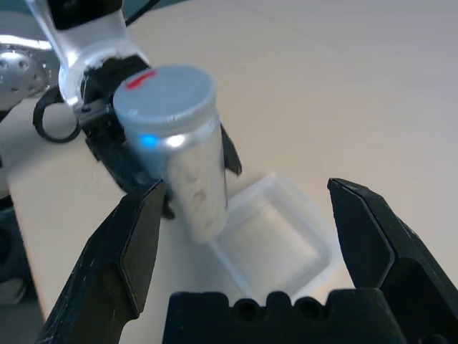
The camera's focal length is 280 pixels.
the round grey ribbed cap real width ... 4.9 cm.
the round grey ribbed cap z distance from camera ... 13.6 cm.
